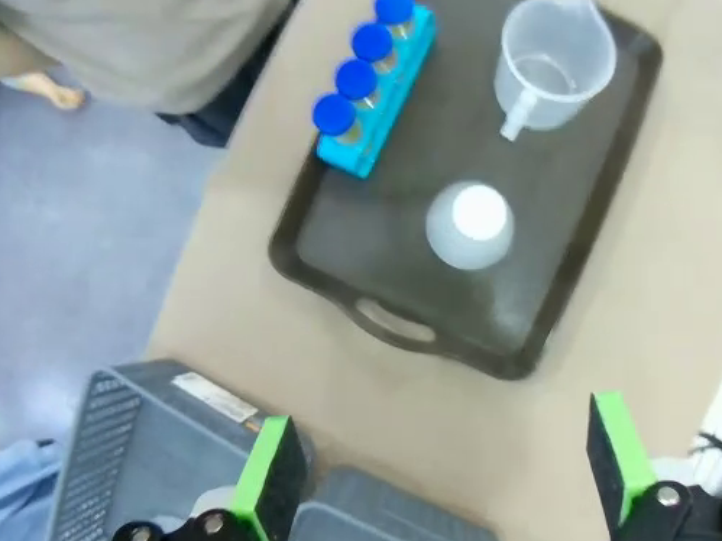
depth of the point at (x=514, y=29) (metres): 0.406
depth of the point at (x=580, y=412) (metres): 0.496
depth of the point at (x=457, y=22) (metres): 0.504
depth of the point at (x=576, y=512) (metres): 0.497
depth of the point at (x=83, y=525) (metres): 0.523
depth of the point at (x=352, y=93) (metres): 0.410
